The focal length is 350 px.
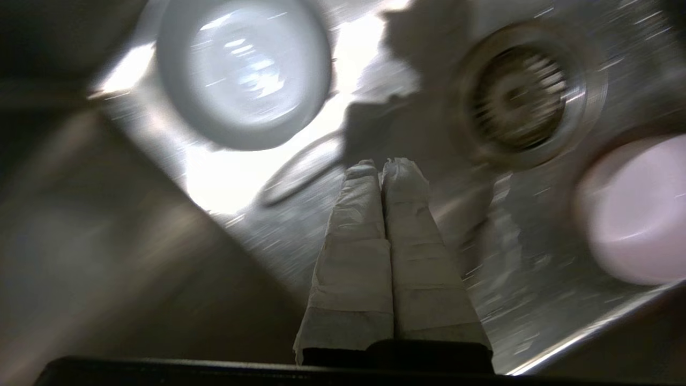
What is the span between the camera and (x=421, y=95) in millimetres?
293

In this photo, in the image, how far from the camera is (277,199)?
305 millimetres

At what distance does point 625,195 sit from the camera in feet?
0.944

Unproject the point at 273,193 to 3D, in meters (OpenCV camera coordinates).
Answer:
(-0.063, -0.001, 0.304)

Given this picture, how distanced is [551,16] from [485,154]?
0.390ft

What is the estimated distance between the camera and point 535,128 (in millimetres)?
293

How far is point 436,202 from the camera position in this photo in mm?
312

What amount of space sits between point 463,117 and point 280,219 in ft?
0.600

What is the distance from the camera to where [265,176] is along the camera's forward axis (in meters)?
0.302

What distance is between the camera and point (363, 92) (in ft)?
0.951

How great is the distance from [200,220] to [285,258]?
0.082 metres

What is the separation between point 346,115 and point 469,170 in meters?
0.119

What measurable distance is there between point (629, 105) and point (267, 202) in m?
0.316

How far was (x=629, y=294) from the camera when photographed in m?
0.323

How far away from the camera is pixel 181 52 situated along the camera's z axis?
27.6 cm

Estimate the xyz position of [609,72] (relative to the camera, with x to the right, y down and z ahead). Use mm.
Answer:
(217, -100, 280)

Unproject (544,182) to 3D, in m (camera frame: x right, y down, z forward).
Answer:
(0.177, -0.011, 0.303)

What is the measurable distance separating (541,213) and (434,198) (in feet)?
0.317
